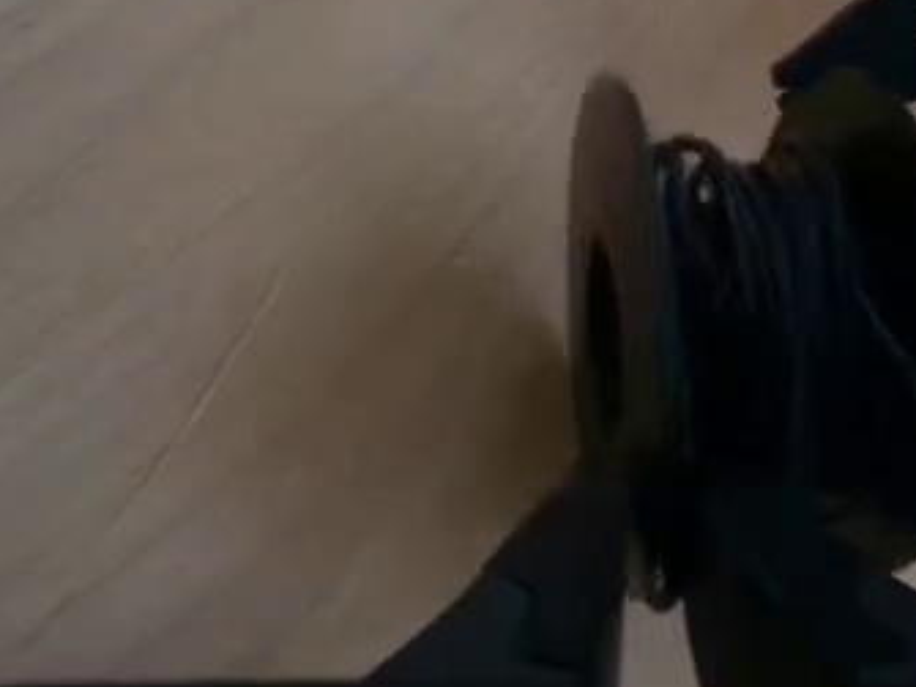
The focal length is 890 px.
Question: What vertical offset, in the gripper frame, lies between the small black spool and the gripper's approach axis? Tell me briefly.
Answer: That's 0.4 cm up, gripper frame.

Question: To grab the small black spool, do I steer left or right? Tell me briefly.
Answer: It's right for the small black spool.

